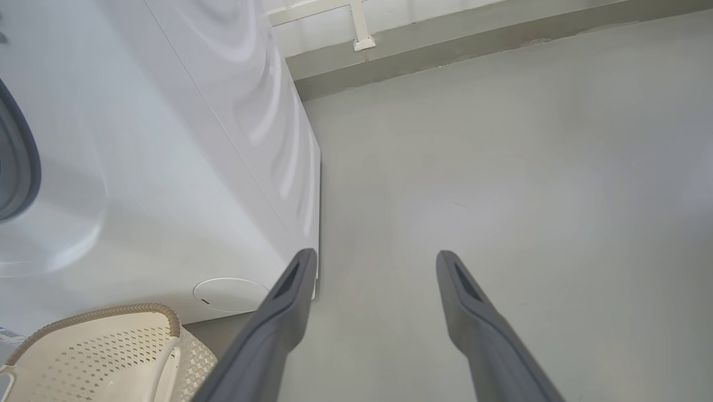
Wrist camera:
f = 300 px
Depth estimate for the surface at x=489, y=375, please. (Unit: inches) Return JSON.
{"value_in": 2.5}
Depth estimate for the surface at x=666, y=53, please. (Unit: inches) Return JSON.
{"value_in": 30.7}
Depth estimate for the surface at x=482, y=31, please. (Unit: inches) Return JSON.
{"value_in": 38.1}
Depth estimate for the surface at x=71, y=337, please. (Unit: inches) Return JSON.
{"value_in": 16.8}
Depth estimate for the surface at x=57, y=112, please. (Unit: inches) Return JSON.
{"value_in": 10.3}
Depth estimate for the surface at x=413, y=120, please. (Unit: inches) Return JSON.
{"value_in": 32.7}
